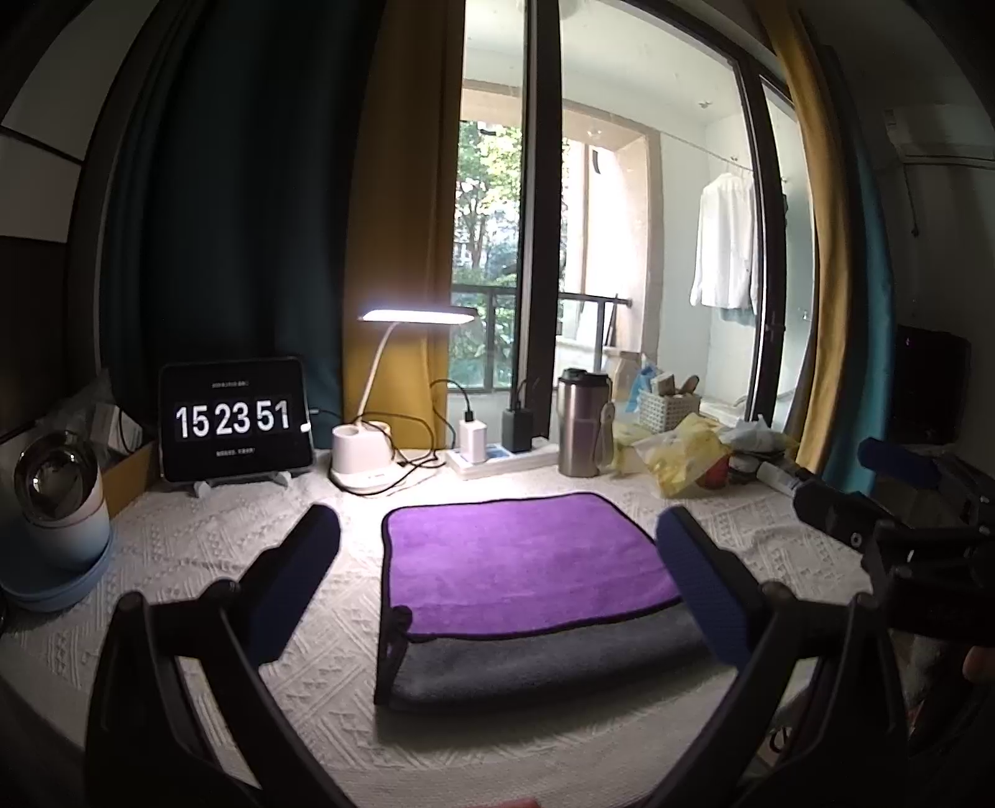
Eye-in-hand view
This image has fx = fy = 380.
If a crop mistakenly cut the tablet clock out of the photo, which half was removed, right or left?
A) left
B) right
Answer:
A
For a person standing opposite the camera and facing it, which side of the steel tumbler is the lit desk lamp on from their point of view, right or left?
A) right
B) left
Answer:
A
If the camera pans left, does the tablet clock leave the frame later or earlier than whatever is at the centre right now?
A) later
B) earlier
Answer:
A
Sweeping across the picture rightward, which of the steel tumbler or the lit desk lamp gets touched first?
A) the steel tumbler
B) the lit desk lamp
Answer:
B
